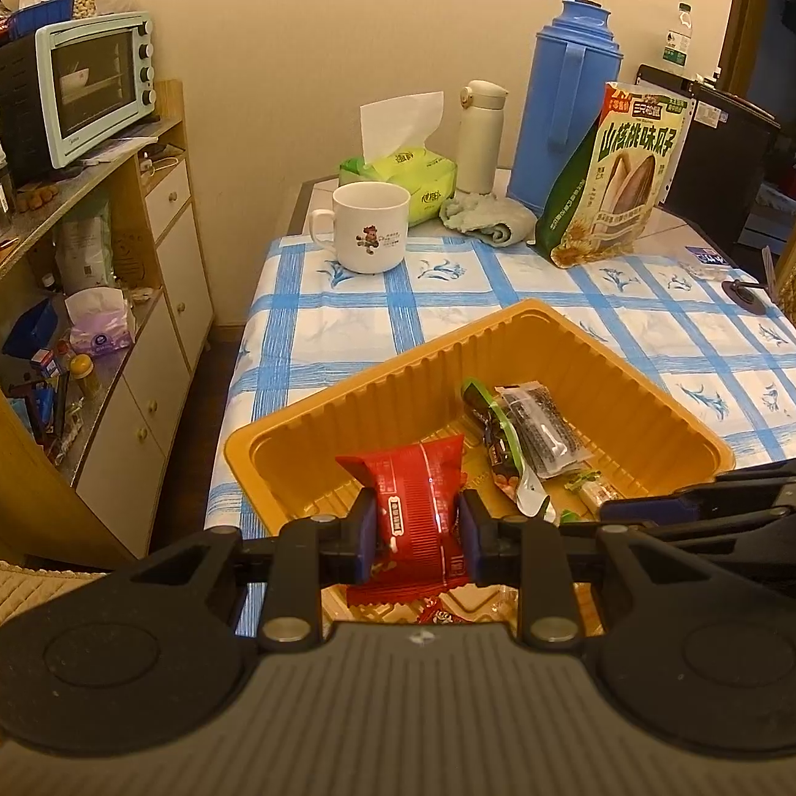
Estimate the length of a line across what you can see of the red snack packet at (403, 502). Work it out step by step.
Physical size ≈ 5.3 cm
Endpoints: (400, 447), (411, 601)
Size in pixels = √((411 - 400)² + (601 - 447)²) = 154 px
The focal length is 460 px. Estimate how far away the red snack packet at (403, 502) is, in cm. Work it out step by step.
Distance = focal length × physical size / size in pixels = 460 × 5.3 / 154 = 15.8 cm
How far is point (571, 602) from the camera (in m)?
0.066
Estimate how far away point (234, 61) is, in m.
0.862
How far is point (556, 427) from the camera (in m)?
0.330
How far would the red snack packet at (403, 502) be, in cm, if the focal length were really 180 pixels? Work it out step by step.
Distance = focal length × physical size / size in pixels = 180 × 5.3 / 154 = 6.2 cm
